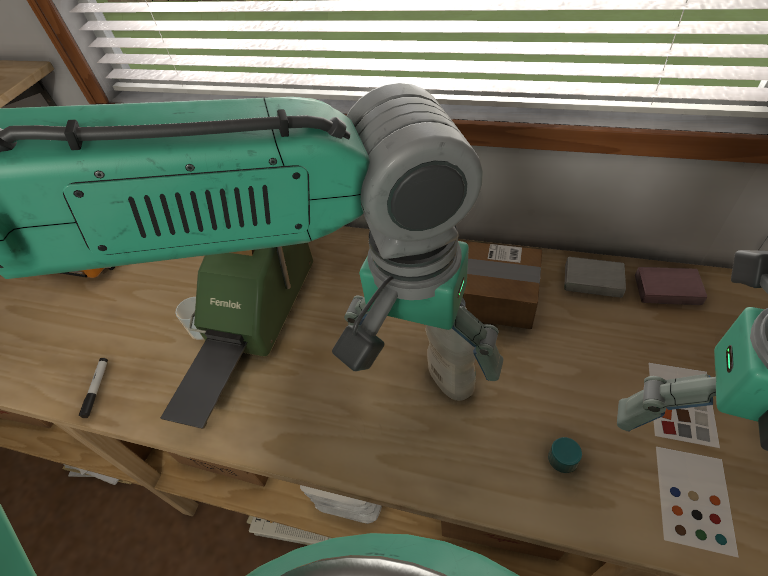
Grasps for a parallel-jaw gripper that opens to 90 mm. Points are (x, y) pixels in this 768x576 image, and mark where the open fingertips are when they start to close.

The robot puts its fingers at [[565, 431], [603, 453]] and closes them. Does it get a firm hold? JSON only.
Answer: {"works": false, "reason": "misses"}

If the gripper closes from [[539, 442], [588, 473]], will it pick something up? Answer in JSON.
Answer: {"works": true}

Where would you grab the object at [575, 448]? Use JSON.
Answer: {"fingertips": [[544, 446], [583, 468]]}

